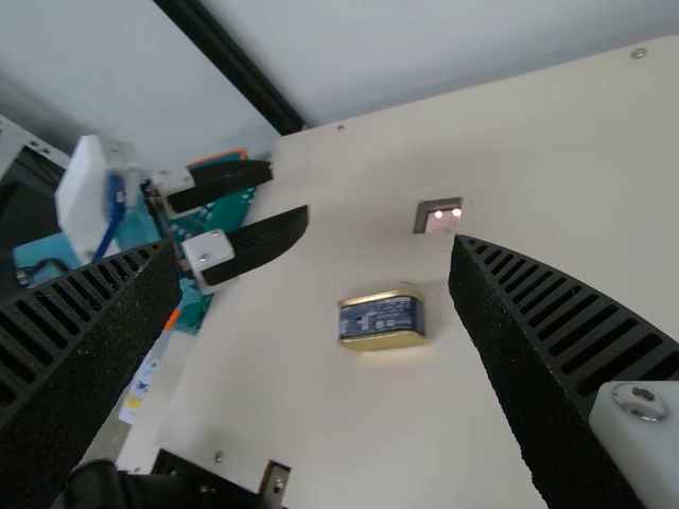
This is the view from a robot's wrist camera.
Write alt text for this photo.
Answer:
A small gold-rimmed can with a dark label sits on a pale surface between black gripper fingers.
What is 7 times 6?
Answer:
Seven times six is 42.
What distance separates the can seen at (382, 321) from the point at (13, 244)? No need to be exact. Reply in plain English.
Answer:
Straight-line distance, the can seen at (382, 321) to the point at (13, 244): 1079 mm.
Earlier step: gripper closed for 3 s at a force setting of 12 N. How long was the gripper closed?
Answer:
3 s
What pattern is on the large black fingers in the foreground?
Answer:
Rows of parallel slots
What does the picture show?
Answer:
A gripper's-eye view of a pale surface holding a small dark and gold can and a little square object, with another black two-fingered gripper and teal items at the left.
Can you see whether the point at (388, 35) or the can seen at (382, 321) is farther from the camera? Reply in plain English.
Answer:
Seen from the camera, of the point at (388, 35) and the can seen at (382, 321) the further one is the point at (388, 35).
